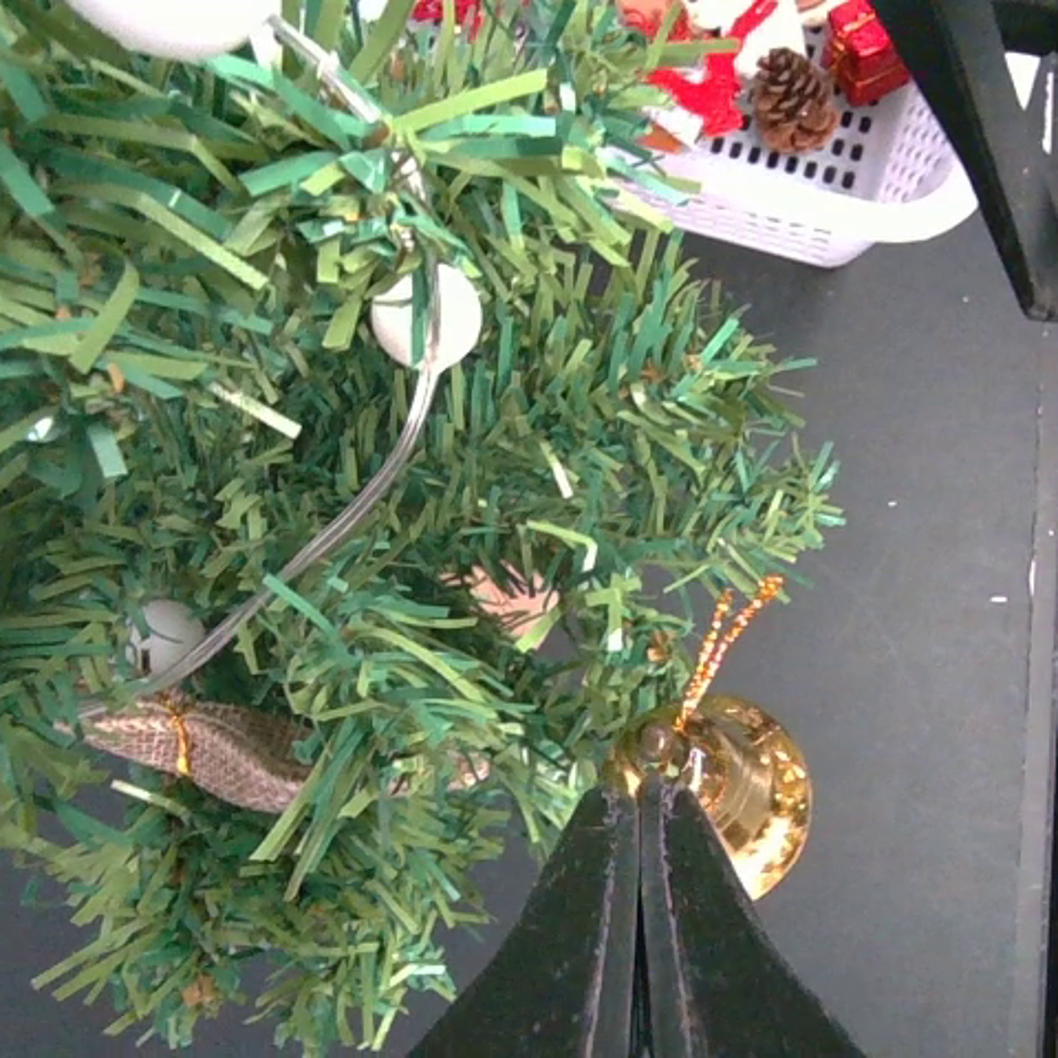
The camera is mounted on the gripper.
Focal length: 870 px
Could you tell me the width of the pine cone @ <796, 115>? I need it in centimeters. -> 3.9 cm.
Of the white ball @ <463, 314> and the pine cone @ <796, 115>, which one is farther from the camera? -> The pine cone.
